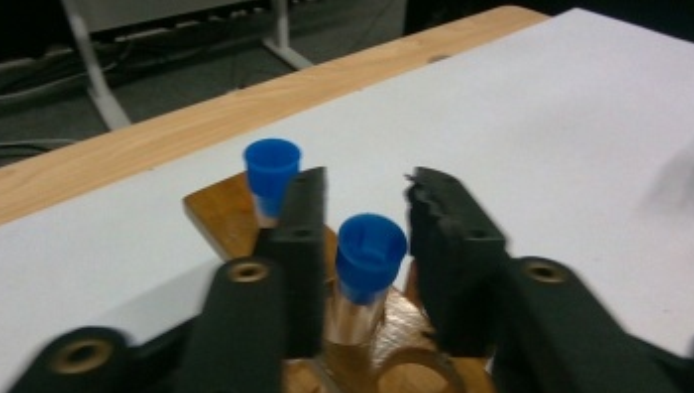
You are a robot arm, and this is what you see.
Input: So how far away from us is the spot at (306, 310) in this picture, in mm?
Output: Roughly 78 mm from the viewpoint.
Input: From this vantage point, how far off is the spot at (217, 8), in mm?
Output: Looks like 2081 mm.
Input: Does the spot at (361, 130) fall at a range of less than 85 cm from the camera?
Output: Yes
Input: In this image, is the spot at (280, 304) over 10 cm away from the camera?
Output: No
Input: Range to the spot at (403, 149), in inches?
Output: Roughly 13.3 in from the viewpoint.
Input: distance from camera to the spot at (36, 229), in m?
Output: Roughly 0.257 m from the viewpoint.
